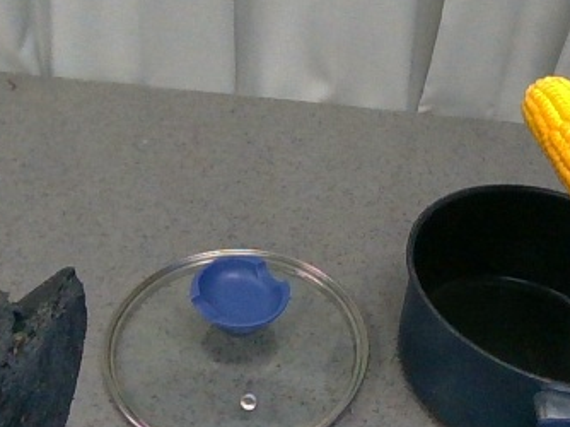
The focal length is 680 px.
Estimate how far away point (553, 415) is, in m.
0.33
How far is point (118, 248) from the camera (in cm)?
52.4
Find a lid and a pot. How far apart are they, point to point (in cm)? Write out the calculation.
Lid: at (221, 388), depth ≈ 41.8 cm
Pot: at (528, 342), depth ≈ 45.8 cm
Gap in the image plane ≈ 20.3 cm
Depth gap = 45.8 - 41.8 = 4.0 cm
Total distance = sqrt(gap in the image plane^2 + depth gap^2) = sqrt(20.3^2 + 4.0^2) = 20.7 cm
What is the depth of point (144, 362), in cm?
43.0
